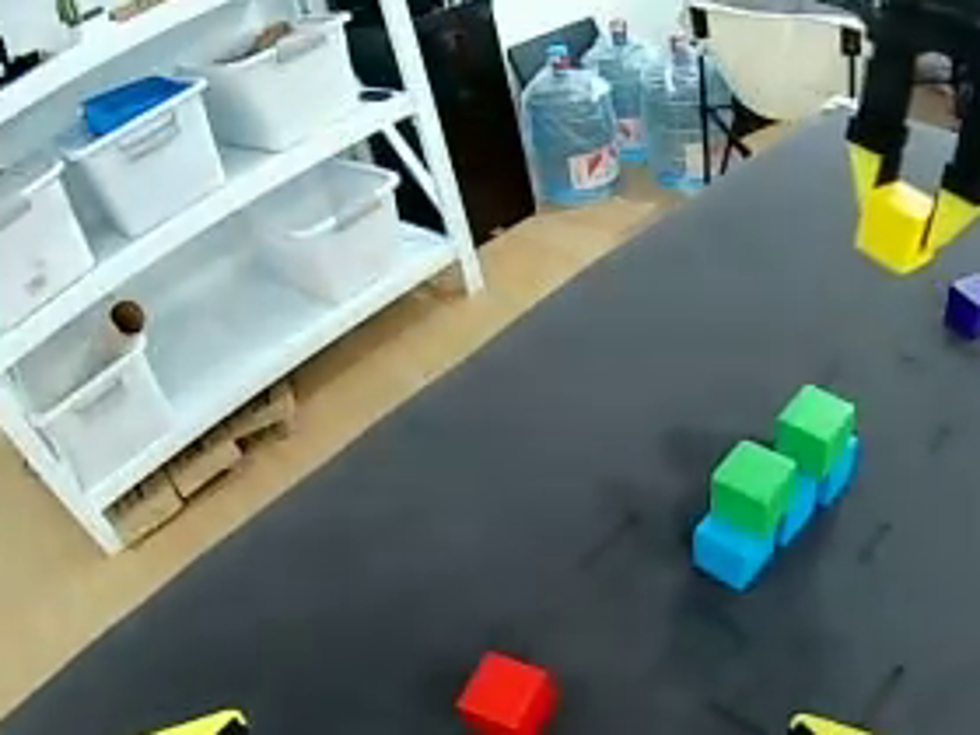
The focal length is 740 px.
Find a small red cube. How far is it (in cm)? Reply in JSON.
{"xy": [505, 701], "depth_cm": 30.4}
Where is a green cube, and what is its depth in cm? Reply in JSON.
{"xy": [754, 477], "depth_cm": 32.3}
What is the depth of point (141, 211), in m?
1.23
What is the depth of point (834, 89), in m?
1.39
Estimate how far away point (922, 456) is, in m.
0.38
